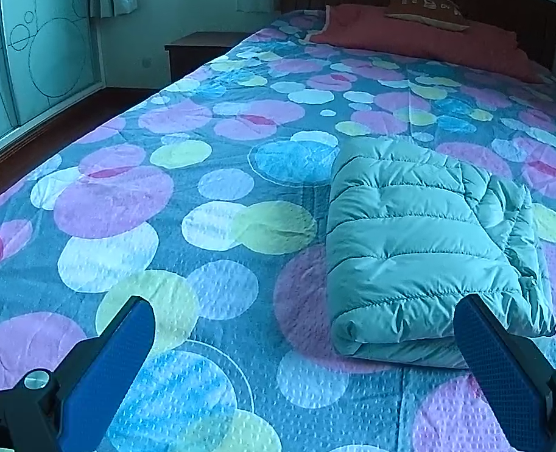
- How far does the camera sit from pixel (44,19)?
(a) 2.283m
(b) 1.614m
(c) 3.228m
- (b)
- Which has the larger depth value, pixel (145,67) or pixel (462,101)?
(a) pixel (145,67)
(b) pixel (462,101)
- (a)
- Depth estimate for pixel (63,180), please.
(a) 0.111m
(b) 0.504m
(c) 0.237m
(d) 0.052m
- (b)
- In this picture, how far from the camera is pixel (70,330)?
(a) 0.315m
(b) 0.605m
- (a)
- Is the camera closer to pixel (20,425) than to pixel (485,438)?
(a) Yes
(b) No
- (a)
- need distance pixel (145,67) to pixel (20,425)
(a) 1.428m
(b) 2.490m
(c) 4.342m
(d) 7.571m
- (b)
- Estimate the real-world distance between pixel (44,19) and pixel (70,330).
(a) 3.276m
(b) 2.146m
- (b)
